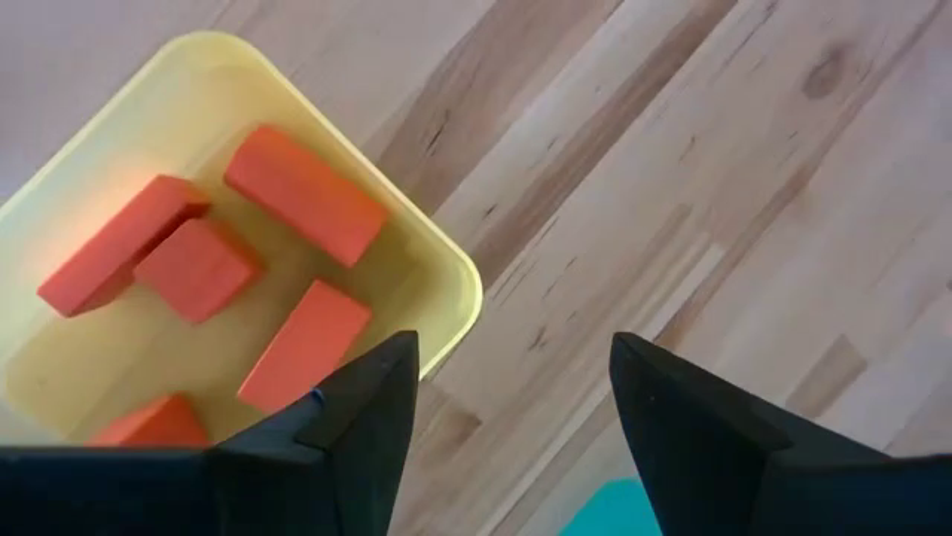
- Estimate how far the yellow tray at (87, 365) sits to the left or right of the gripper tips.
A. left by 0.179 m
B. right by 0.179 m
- A
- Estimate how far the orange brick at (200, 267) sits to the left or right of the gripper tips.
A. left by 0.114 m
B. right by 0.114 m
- A
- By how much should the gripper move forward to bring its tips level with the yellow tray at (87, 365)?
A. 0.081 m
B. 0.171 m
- A
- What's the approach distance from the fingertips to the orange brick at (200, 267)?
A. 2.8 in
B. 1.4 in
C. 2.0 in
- A
